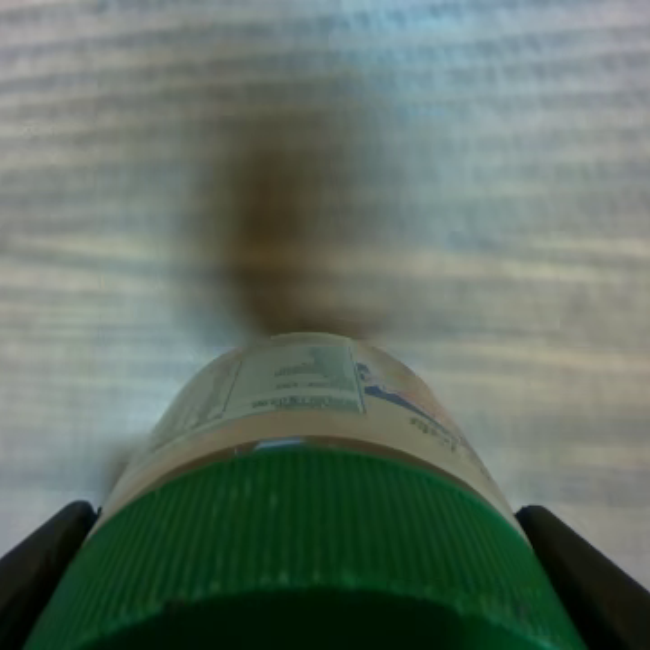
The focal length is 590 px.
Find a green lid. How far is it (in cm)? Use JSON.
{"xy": [302, 547], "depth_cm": 6.0}
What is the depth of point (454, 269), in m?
0.164
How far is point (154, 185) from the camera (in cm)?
15.4
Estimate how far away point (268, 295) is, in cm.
16.5
